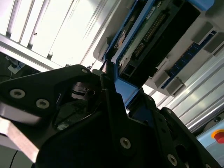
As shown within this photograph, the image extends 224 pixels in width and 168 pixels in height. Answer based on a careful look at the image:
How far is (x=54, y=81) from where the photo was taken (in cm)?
8.6

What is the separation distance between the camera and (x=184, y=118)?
1.263 feet

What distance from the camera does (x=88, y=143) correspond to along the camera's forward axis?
0.211 feet

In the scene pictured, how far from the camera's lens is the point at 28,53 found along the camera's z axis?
0.277 meters

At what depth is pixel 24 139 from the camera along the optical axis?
0.200 ft

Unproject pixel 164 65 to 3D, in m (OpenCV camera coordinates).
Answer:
(0.108, -0.036, 0.281)

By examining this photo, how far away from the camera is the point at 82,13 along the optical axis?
9.53 inches

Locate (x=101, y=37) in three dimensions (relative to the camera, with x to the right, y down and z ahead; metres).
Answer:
(-0.020, -0.086, 0.261)

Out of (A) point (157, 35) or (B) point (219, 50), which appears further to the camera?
(B) point (219, 50)

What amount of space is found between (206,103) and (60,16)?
395mm

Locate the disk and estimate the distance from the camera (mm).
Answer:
(150, 31), 114 mm

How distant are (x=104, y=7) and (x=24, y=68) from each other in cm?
117.7

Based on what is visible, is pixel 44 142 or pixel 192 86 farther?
pixel 192 86

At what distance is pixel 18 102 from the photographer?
6.3cm

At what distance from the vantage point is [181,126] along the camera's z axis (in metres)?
0.107

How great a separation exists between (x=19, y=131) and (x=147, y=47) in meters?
0.105

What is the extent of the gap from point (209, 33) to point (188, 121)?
0.257m

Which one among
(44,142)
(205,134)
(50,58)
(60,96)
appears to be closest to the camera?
(44,142)
